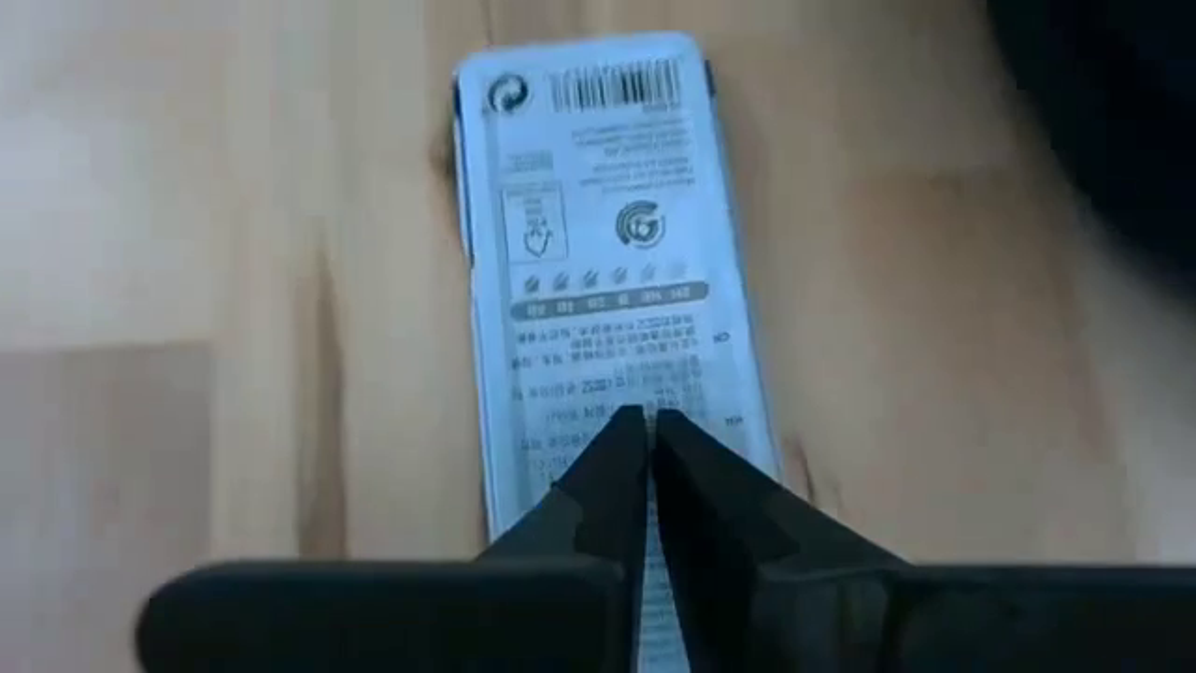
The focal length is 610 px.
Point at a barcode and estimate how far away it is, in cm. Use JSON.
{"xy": [617, 86], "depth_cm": 11.7}
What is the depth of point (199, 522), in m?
0.11
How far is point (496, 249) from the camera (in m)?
0.11
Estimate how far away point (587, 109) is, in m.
0.12
